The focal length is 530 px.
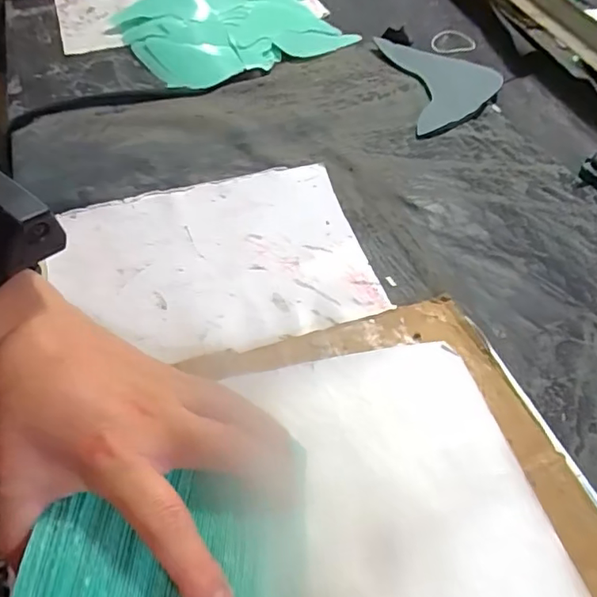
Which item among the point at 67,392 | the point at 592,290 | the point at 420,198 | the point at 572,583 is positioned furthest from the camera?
the point at 420,198

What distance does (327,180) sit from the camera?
0.50m

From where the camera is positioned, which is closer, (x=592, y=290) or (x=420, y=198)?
(x=592, y=290)

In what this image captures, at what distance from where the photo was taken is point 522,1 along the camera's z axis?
630 mm

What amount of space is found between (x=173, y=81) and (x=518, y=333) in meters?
0.44

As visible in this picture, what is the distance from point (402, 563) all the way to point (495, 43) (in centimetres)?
63.4

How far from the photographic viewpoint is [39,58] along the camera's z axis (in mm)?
601

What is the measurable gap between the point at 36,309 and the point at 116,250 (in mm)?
189

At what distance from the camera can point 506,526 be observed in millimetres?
309

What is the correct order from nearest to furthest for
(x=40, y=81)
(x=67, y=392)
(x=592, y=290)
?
(x=67, y=392) < (x=592, y=290) < (x=40, y=81)

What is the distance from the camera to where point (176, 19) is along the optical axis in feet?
2.06

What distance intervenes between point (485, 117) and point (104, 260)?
410 mm

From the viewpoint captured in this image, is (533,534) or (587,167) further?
(587,167)

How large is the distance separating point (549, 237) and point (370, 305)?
17.9cm

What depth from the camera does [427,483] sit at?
323mm

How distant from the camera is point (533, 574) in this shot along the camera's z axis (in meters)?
0.29

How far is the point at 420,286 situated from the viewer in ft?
1.42

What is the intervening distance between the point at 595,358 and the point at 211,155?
37.4 cm

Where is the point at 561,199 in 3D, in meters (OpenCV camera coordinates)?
(0.247, -0.093, 0.497)

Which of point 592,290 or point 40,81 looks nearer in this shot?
point 592,290

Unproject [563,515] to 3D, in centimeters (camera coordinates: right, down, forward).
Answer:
(15.8, 13.0, 31.7)

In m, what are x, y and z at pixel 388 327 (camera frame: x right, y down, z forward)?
(0.068, 0.022, 0.399)

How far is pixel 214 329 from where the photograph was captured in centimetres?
40.3
